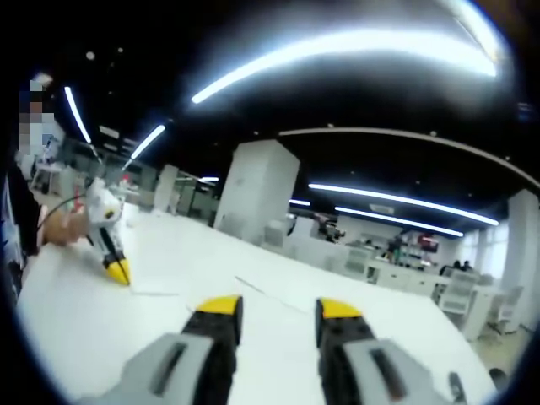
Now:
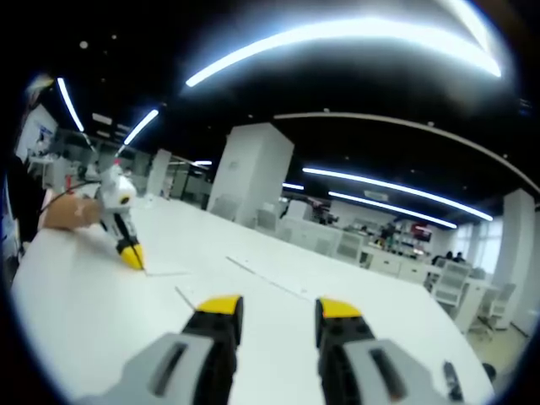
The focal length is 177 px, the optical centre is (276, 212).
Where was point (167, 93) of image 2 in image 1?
[173, 109]
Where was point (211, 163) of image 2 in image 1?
[218, 179]
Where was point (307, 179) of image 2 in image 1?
[313, 195]
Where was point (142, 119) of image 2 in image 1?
[148, 134]
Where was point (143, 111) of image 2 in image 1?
[150, 126]
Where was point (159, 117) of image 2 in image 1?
[166, 133]
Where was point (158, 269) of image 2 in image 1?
[168, 288]
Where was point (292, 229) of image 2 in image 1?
[299, 245]
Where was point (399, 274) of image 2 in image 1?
[407, 287]
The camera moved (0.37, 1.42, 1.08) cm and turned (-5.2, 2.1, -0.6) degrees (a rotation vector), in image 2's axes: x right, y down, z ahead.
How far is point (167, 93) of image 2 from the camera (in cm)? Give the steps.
Same point in image 1: (173, 109)
Lens distortion: too large to triangulate
Depth ≈ 232.9 cm
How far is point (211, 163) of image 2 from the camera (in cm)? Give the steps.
Same point in image 1: (218, 179)
Lens distortion: too large to triangulate
Depth ≈ 433.6 cm
